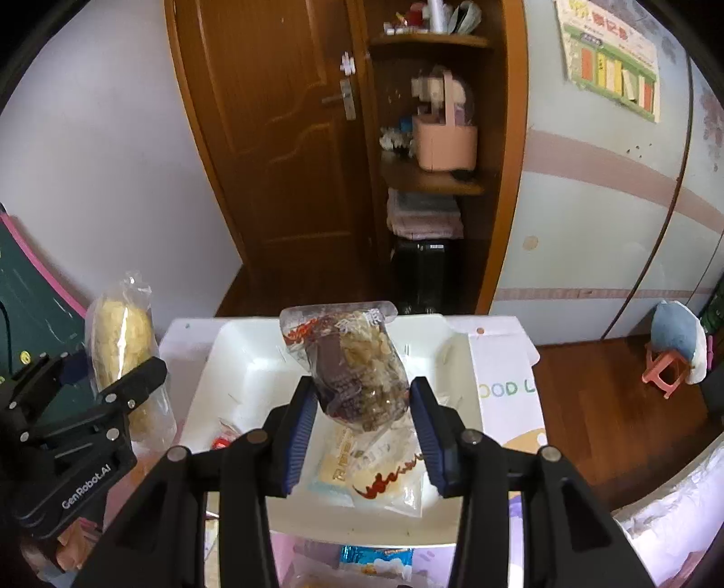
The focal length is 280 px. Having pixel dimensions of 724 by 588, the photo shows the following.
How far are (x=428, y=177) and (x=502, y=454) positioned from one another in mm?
796

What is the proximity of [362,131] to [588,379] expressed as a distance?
1.541 m

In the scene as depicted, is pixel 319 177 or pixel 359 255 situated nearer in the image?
pixel 319 177

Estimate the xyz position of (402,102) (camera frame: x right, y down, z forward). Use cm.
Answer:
(16.7, -88.4, 91.5)

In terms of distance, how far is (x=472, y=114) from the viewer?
59.5cm

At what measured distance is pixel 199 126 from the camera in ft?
3.213

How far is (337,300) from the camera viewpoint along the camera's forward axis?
4.684ft

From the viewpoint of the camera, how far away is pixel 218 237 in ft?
4.479

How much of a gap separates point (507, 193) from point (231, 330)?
2.214 feet

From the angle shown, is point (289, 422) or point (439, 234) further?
point (439, 234)

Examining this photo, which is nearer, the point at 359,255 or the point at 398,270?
the point at 398,270

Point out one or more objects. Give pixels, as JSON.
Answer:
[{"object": "blue packet", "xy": [375, 558]}]

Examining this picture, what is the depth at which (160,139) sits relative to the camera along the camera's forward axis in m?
0.798

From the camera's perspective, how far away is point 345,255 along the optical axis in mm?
1582

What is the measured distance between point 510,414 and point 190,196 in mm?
1482

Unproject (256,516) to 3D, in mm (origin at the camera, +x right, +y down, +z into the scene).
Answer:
(-26, 50, 50)

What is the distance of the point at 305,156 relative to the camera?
1149 millimetres

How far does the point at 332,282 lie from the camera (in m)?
1.528
